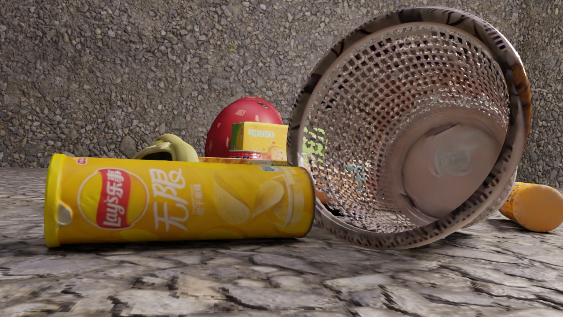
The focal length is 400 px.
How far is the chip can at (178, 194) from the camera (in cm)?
34.8
